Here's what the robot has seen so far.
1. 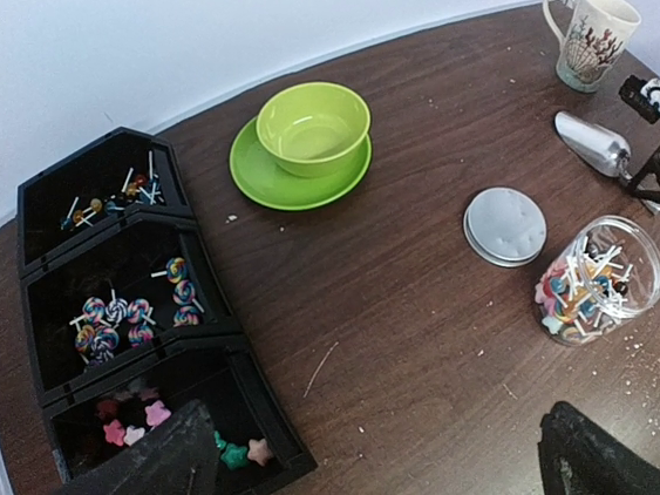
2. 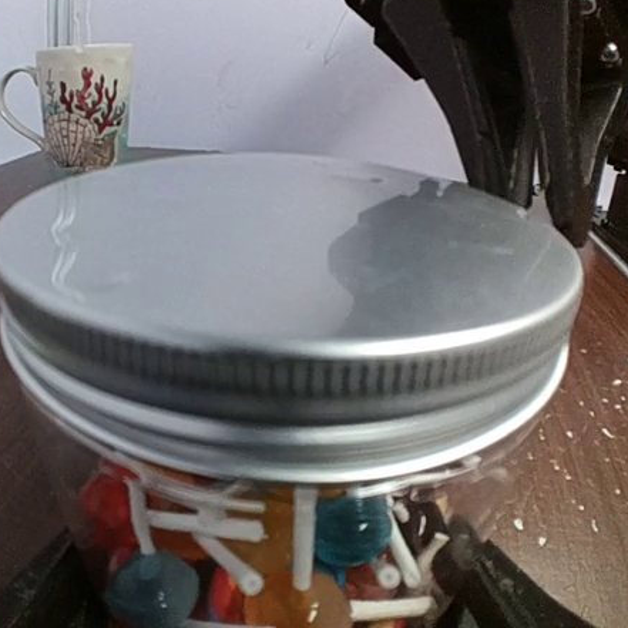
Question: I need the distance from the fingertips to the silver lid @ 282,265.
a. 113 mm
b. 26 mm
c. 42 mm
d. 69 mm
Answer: d

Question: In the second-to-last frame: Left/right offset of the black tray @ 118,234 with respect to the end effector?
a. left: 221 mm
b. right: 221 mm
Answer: a

